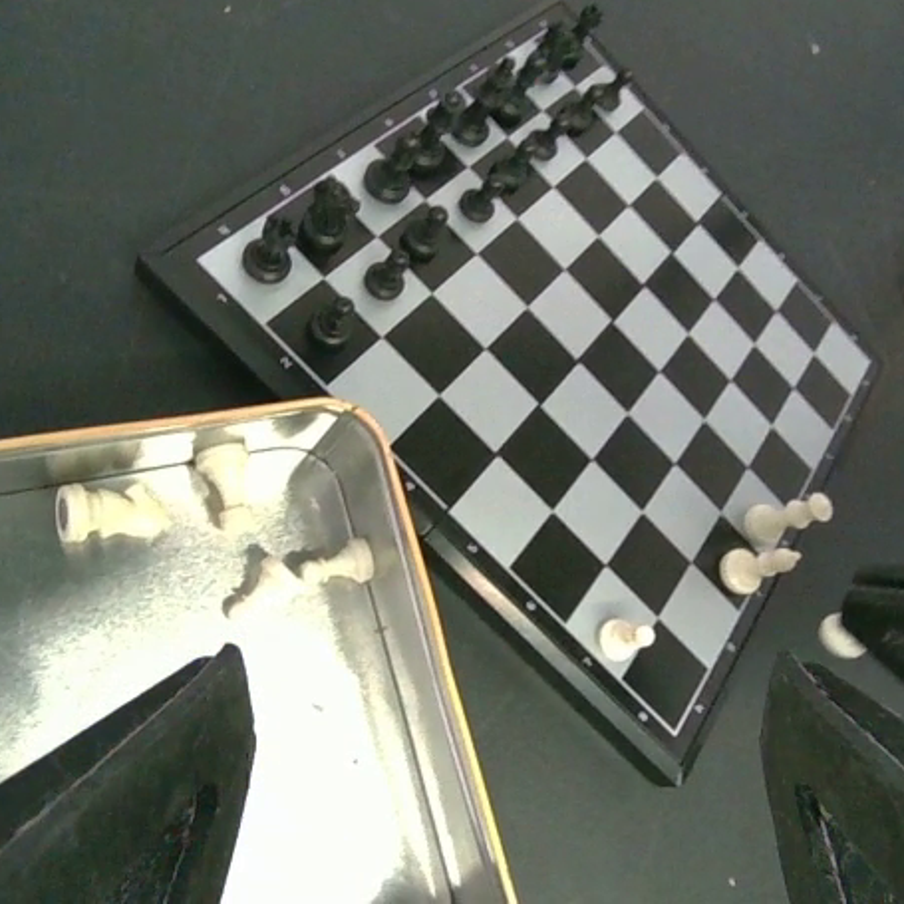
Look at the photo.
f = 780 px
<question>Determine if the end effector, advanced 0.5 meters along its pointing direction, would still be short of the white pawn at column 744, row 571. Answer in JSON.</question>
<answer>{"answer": false}</answer>
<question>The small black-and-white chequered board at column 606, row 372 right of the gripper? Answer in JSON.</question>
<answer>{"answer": true}</answer>
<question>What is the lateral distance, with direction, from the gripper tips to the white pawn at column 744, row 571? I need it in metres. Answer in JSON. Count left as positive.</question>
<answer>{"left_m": -0.100}</answer>
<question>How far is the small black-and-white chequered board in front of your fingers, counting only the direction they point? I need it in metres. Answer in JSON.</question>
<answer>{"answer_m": 0.254}</answer>
